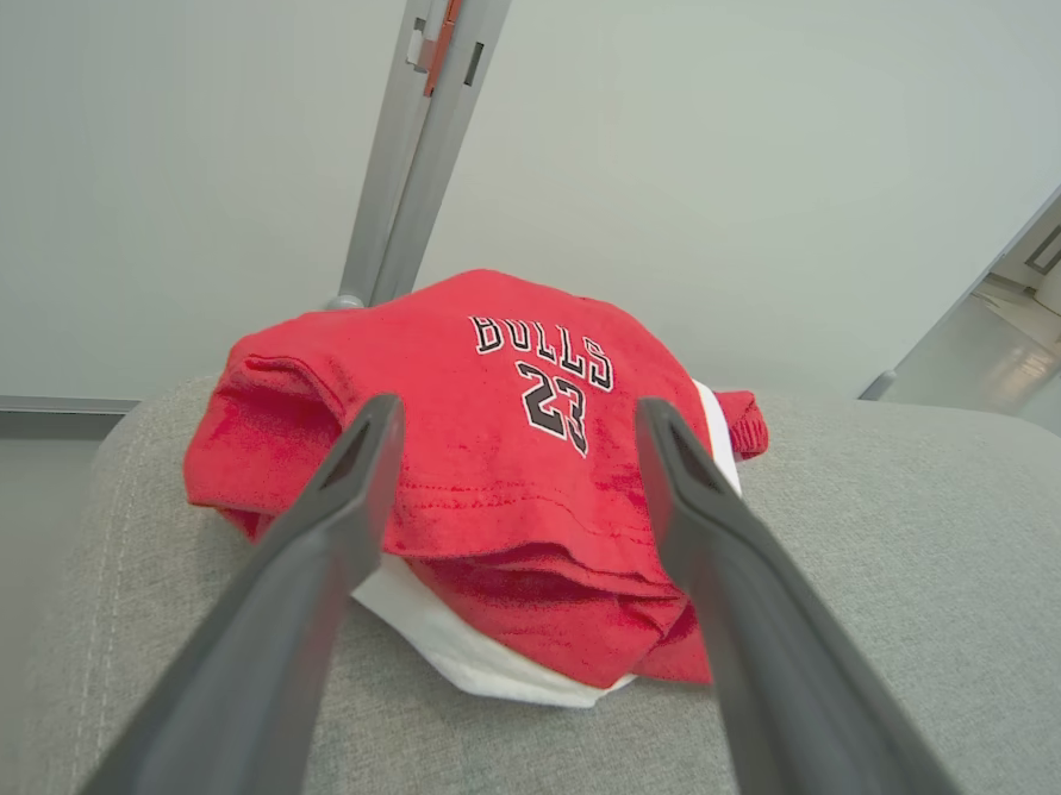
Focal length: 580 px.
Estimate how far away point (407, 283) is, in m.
0.625
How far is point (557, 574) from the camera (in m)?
0.166
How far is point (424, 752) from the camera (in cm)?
19.0
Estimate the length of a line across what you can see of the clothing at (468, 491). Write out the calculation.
Real span ≈ 14.6 cm
Opposite edges: (422, 655), (529, 281)
Span in pixels = √((529 − 422)² + (655 − 281)²) = 389 px
